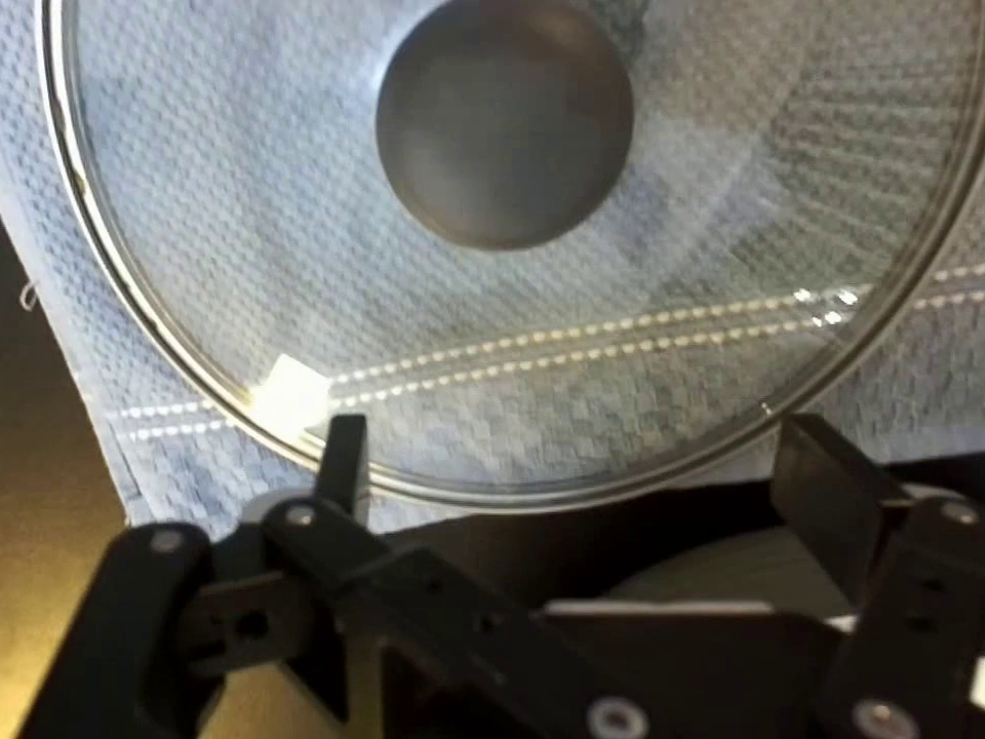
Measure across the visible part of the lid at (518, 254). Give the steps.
Actual size ~ 25.6 cm
Edge pixels: (100, 254), (936, 254)
Size in pixels = 936 - 100 = 836 px
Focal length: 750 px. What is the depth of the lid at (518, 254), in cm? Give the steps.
Distance = focal length * actual size / size in pixels = 750 * 25.6 / 836 = 23.0 cm
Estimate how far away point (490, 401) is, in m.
0.259
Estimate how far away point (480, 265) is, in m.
0.240
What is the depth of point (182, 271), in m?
0.247
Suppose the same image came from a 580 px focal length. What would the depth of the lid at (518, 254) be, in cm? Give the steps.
Distance = focal length * actual size / size in pixels = 580 * 25.6 / 836 = 17.8 cm
